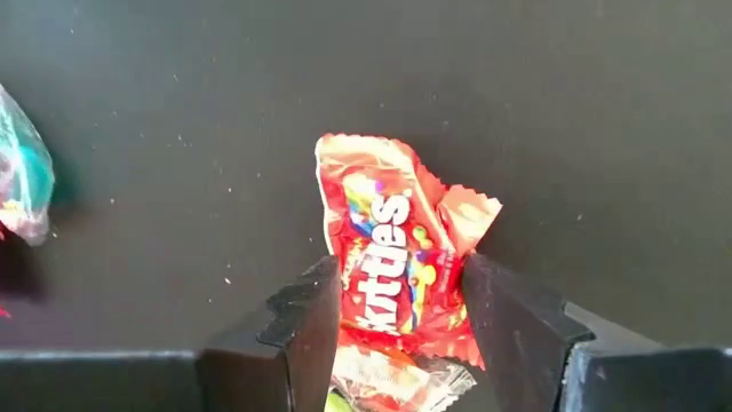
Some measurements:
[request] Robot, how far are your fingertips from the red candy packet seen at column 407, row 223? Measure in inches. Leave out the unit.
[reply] 0.6
